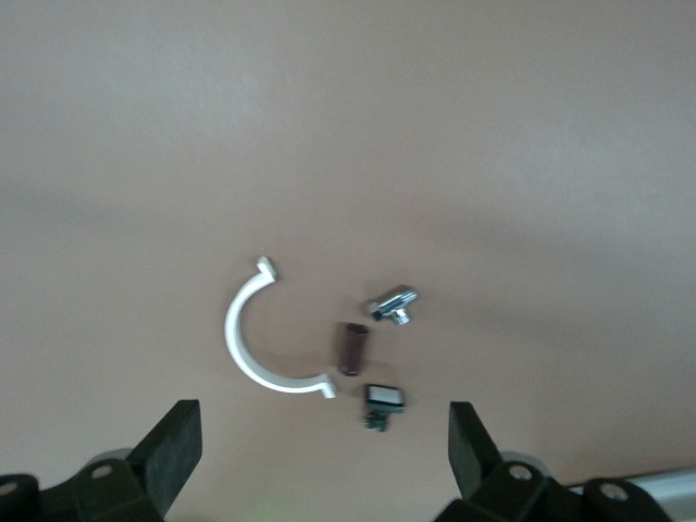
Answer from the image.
pixel (467,291) distance from viewpoint (centimeters): 52.9
distance camera to pixel (388,339) (centimeters): 54.5
proximity winner pixel (560,213) vs pixel (446,433): pixel (560,213)
pixel (383,427) camera range (centimeters): 56.1
pixel (84,293) range from camera (centimeters): 52.3
